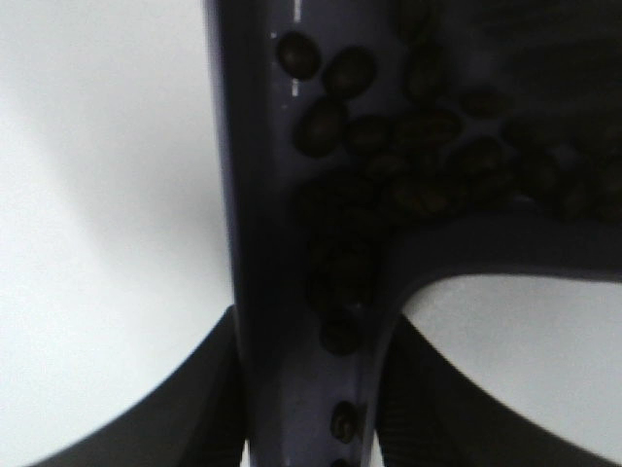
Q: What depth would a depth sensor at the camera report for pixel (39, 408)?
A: 7.0 inches.
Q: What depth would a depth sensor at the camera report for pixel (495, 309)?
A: 4.7 inches.
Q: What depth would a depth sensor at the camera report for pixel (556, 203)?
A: 3.7 inches.
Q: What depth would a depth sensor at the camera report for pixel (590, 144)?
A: 3.5 inches.
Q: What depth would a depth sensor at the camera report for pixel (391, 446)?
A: 3.9 inches.
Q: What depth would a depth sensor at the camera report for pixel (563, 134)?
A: 3.5 inches.
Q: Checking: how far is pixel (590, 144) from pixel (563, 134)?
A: 0.2 inches.
